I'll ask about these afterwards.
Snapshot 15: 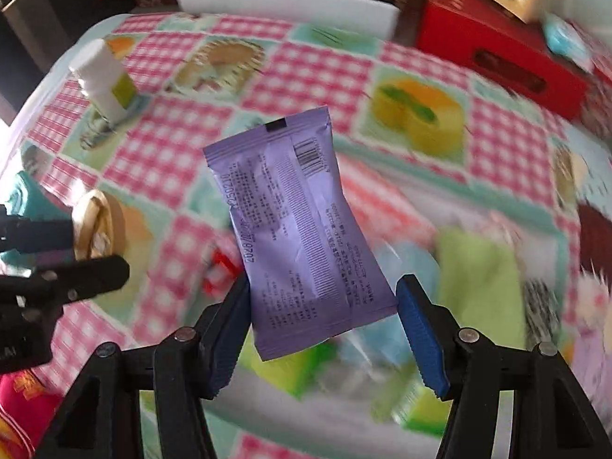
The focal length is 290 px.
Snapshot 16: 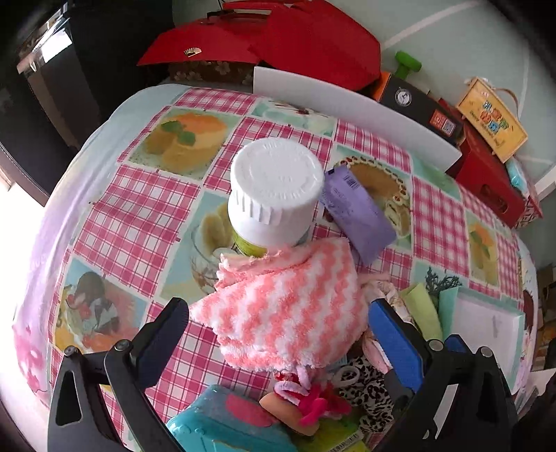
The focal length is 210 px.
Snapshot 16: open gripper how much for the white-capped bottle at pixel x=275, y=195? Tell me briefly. Around 4.5 centimeters, I'd say.
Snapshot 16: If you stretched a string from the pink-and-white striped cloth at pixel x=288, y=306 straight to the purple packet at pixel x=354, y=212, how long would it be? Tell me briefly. Around 12.2 centimeters.
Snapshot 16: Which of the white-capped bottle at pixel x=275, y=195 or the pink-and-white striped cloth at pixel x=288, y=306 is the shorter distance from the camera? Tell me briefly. The white-capped bottle is nearer the lens.
